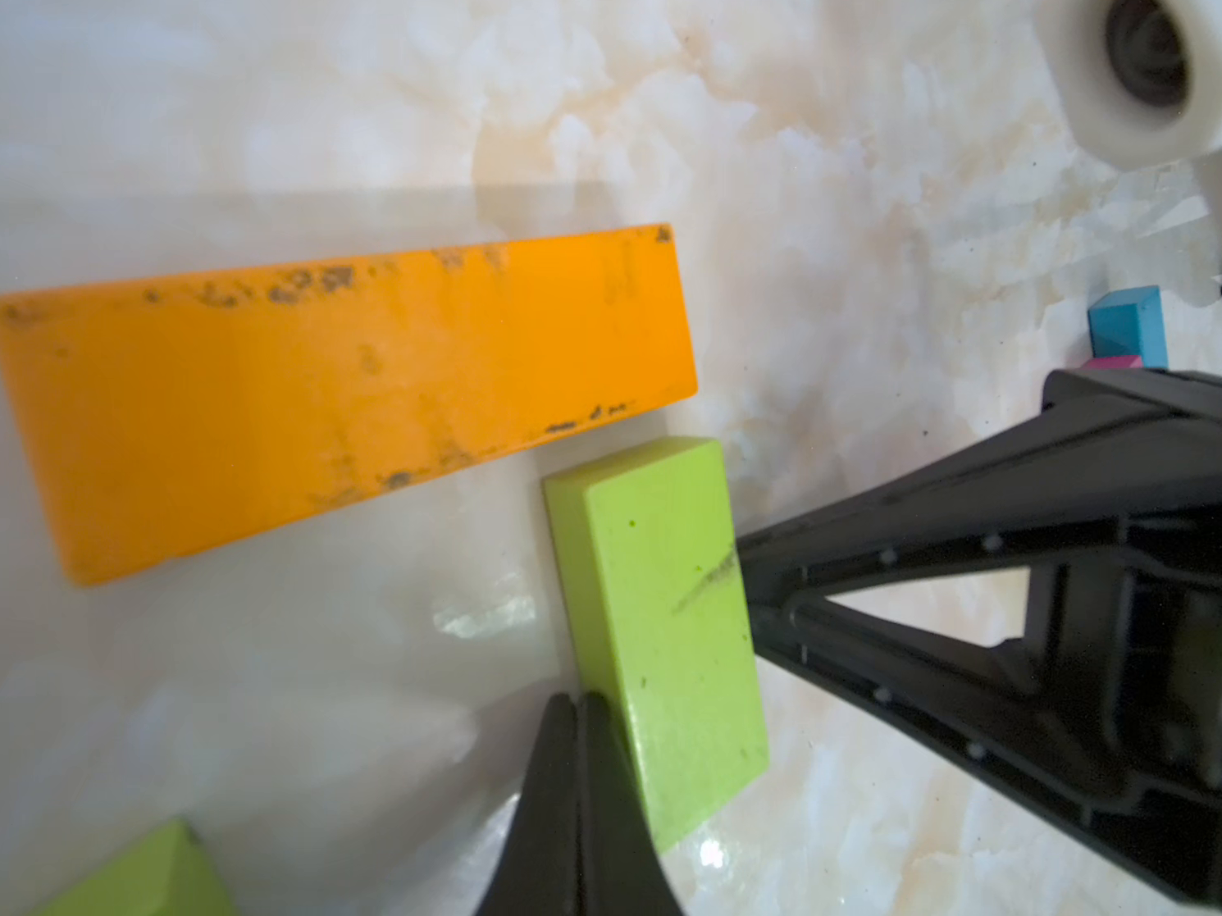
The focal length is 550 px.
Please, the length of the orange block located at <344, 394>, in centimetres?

8.5 cm

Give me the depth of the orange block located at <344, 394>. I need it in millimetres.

67 mm

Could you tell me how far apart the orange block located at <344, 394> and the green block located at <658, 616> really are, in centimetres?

5.6 cm

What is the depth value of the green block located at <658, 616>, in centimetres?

8.8 cm

